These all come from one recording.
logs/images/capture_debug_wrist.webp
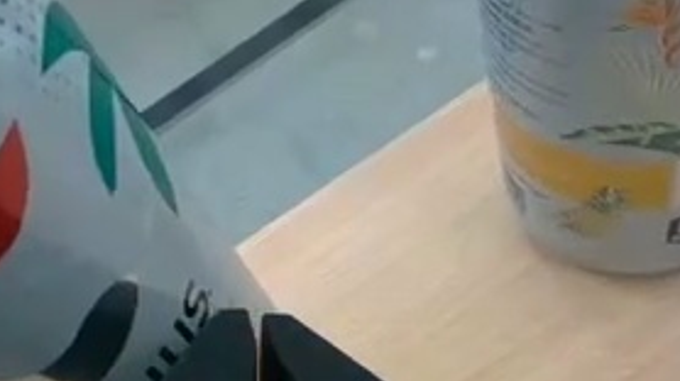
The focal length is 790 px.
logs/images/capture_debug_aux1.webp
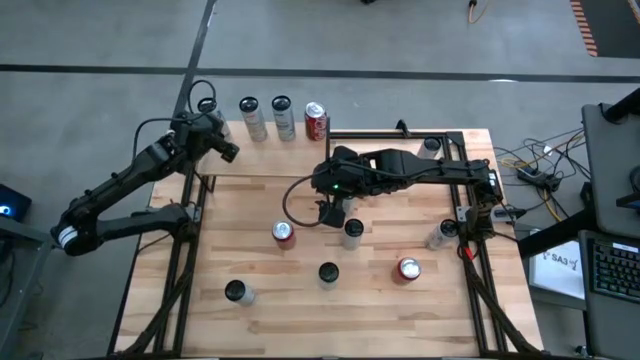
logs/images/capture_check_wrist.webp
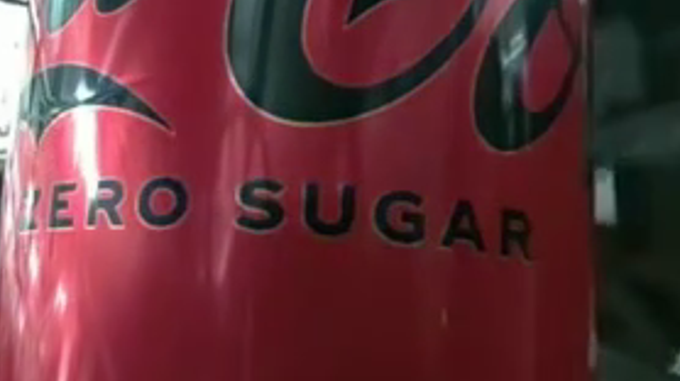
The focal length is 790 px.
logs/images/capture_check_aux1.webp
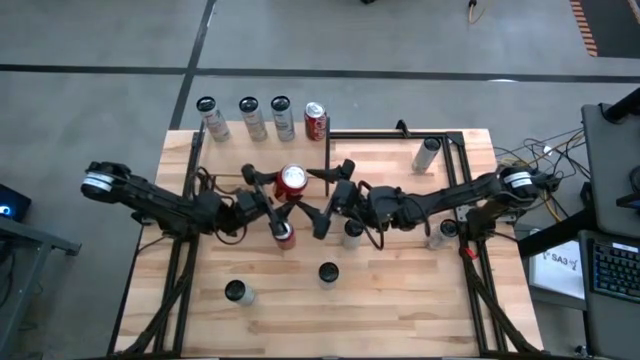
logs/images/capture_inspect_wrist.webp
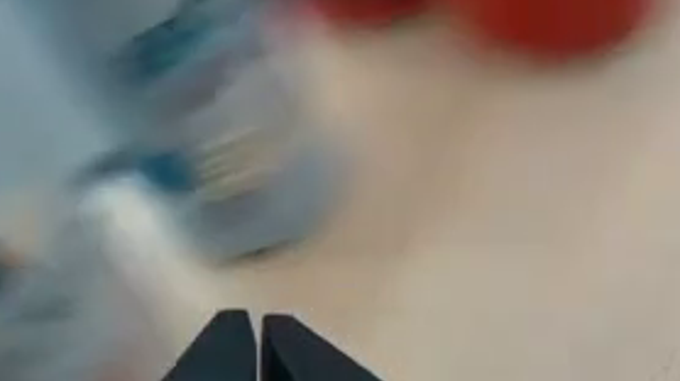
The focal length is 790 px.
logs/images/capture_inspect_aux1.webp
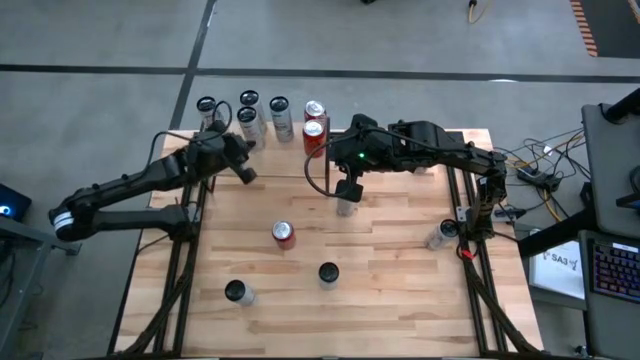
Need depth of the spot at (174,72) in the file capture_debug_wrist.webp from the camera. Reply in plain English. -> The spot at (174,72) in the file capture_debug_wrist.webp lies at roughly 170 centimeters from the camera.
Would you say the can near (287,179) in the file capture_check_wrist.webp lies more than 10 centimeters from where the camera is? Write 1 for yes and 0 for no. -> 0
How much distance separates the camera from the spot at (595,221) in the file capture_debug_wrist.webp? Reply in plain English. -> Seen from the camera, the spot at (595,221) in the file capture_debug_wrist.webp lies at a depth of 18 centimeters.
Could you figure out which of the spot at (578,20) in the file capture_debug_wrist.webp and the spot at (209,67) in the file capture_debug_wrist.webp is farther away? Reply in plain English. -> Of the spot at (578,20) in the file capture_debug_wrist.webp and the spot at (209,67) in the file capture_debug_wrist.webp, the more distant from the viewpoint is the spot at (209,67) in the file capture_debug_wrist.webp.
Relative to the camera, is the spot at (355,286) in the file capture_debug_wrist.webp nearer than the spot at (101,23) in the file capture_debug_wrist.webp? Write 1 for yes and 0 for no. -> 1
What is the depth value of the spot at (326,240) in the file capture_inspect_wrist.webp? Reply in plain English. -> The scene depth at the spot at (326,240) in the file capture_inspect_wrist.webp is 22 centimeters.
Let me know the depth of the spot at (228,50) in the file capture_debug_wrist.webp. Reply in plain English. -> The estimated depth of the spot at (228,50) in the file capture_debug_wrist.webp from the camera is 170 centimeters.
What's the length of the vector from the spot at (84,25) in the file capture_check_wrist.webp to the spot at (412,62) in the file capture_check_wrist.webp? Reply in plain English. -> The segment joining the spot at (84,25) in the file capture_check_wrist.webp and the spot at (412,62) in the file capture_check_wrist.webp has a length of 3 centimeters.
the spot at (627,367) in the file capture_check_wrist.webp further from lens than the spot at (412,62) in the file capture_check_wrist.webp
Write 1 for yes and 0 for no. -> 1
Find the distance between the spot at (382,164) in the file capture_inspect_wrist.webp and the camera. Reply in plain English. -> The estimated depth of the spot at (382,164) in the file capture_inspect_wrist.webp from the camera is 23 centimeters.
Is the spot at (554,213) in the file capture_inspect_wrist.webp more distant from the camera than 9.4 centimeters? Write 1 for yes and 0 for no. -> 1
